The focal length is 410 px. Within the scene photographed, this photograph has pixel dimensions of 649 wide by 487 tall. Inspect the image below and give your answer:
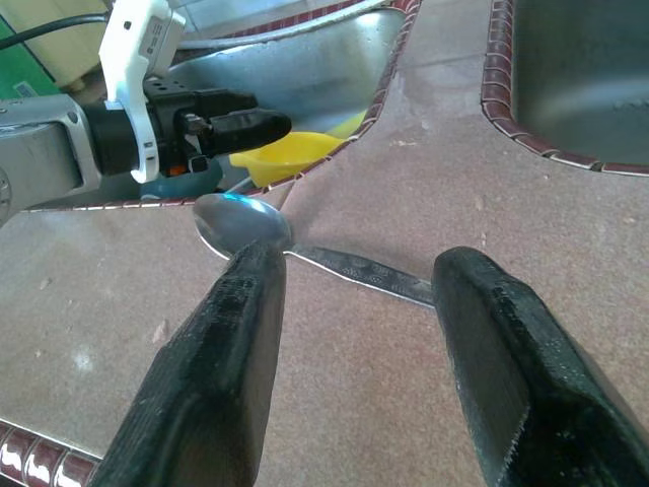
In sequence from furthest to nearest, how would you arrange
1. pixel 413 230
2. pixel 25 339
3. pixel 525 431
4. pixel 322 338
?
pixel 25 339 > pixel 413 230 > pixel 322 338 > pixel 525 431

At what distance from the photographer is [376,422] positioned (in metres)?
0.127

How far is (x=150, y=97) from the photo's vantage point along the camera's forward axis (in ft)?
0.822

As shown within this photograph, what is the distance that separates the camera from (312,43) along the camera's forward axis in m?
0.492

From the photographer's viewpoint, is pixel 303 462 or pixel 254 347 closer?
pixel 254 347

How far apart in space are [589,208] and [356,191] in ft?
0.339

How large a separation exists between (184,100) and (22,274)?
0.161m

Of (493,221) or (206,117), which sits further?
(206,117)

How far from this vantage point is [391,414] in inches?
4.99

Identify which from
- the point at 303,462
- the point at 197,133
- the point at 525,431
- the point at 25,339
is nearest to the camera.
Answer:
the point at 525,431

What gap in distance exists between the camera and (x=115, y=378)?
7.01 inches

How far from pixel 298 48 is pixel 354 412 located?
472 millimetres

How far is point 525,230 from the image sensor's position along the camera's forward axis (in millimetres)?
158

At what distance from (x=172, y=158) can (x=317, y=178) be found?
0.343ft

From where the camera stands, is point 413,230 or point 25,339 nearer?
point 413,230

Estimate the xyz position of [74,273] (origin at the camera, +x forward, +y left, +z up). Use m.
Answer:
(0.251, 0.154, -0.023)

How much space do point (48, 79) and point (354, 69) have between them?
0.379 metres

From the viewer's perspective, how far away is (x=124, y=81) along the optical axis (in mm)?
239

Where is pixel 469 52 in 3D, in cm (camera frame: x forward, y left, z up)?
(28.0, -10.1, 12.7)

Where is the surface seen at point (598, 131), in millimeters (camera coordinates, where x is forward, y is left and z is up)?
(405, -276, 105)

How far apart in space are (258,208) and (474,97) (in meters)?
0.143

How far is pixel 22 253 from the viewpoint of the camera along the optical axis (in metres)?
0.298

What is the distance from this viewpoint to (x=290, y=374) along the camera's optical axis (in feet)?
0.488
